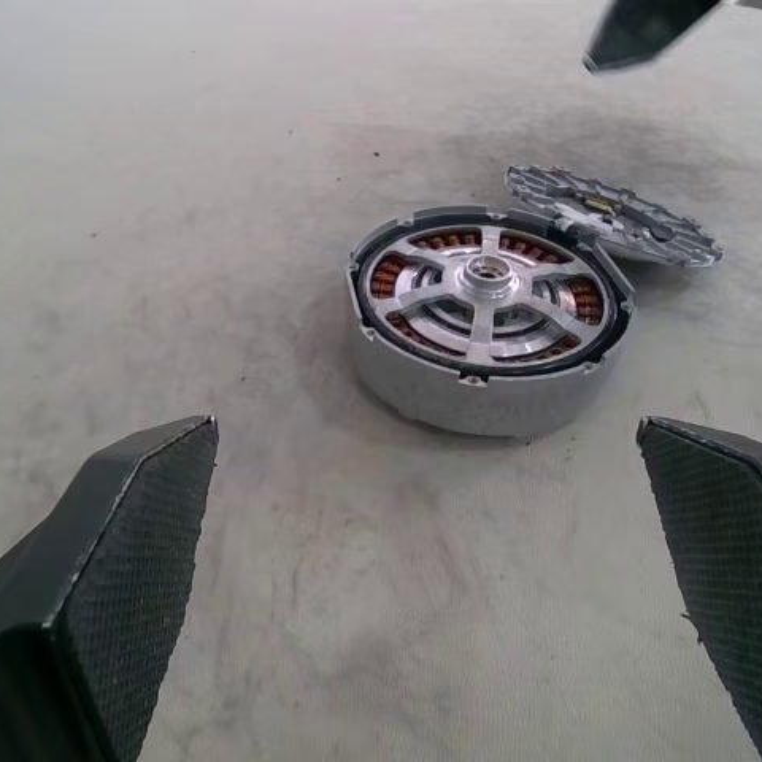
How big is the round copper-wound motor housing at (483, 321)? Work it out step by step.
Real size ≈ 8.6 cm
Edge pixels: (354, 321), (629, 321)
Apparent size = 629 - 354 = 275 px
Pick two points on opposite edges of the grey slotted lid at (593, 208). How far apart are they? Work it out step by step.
Real size ≈ 8.6 cm
Edge pixels: (510, 168), (710, 265)
Apparent size = sqrt((710 - 510)^2 + (265 - 168)^2) = 222 px
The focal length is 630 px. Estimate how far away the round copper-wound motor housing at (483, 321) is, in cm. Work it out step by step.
Depth = focal length * real size / apparent size = 630 * 8.6 / 275 = 19.7 cm
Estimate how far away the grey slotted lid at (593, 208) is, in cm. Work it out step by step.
Depth = focal length * real size / apparent size = 630 * 8.6 / 222 = 24.4 cm
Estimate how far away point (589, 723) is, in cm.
13.1
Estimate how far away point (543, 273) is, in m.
0.21
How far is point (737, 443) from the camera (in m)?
0.08
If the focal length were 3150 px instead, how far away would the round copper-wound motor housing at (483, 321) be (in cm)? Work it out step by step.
Depth = focal length * real size / apparent size = 3150 * 8.6 / 275 = 98.5 cm
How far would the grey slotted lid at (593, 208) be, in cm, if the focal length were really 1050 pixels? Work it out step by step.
Depth = focal length * real size / apparent size = 1050 * 8.6 / 222 = 40.7 cm
